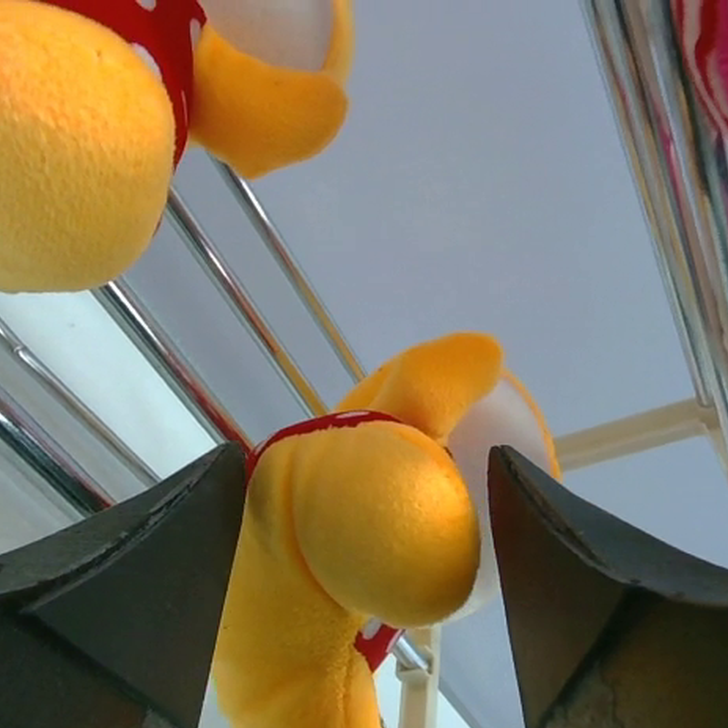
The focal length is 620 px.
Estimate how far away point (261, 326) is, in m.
0.255
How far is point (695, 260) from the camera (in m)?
0.214
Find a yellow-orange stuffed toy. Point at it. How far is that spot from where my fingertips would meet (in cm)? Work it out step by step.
Where the fingertips would meet: at (369, 455), depth ≈ 14.9 cm
Yellow-orange stuffed toy: at (367, 527), depth ≈ 12.3 cm
Ahead = object depth − fingertip depth = 12.3 − 14.9 = -2.6 cm
Right of the fingertips ≈ 0.0 cm
Down from the fingertips ≈ 1.1 cm
Straight-line distance = √(ahead² + right² + down²) = √((-2.6)² + 0.0² + 1.1²) = 2.8 cm
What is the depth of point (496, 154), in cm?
40.8
